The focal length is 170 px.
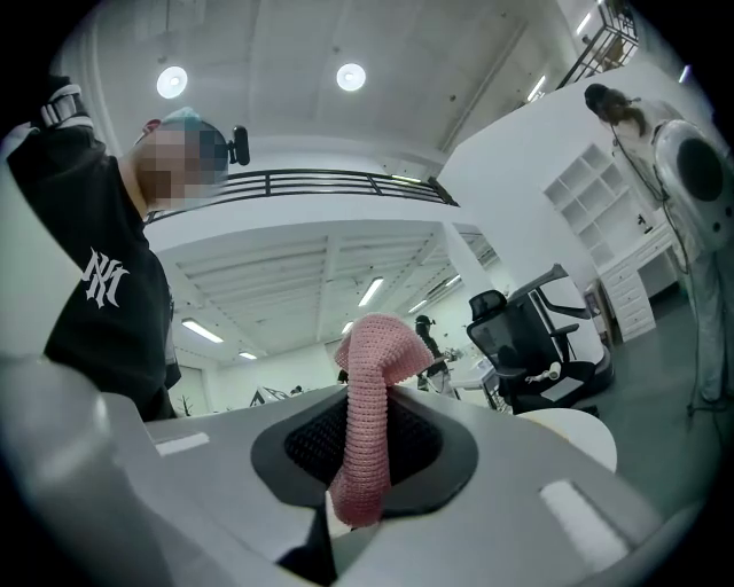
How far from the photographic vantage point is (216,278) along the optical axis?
1.836 metres

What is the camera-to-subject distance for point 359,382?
3.34 inches

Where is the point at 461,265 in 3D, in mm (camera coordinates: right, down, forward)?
(1349, -473, 2237)

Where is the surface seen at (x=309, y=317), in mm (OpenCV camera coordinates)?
(-1353, 432, 4035)

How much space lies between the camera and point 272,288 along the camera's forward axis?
254.5 cm

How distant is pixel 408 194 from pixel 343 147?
1.997m

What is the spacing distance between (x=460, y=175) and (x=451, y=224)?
1.291 m

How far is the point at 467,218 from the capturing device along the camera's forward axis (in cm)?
271.4

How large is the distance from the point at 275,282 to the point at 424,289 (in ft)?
15.325

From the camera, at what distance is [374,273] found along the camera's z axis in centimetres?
347.2

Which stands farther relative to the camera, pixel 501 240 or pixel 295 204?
pixel 501 240

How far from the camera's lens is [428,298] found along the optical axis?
245.60 inches

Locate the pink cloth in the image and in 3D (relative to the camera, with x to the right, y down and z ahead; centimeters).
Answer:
[371, 414], at (0.3, 6.0, 8.1)

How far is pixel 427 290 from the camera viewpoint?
5850 millimetres

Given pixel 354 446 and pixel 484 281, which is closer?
pixel 354 446

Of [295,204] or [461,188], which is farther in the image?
[461,188]

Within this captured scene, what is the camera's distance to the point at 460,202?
2.885 meters

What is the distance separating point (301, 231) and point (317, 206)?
319 millimetres
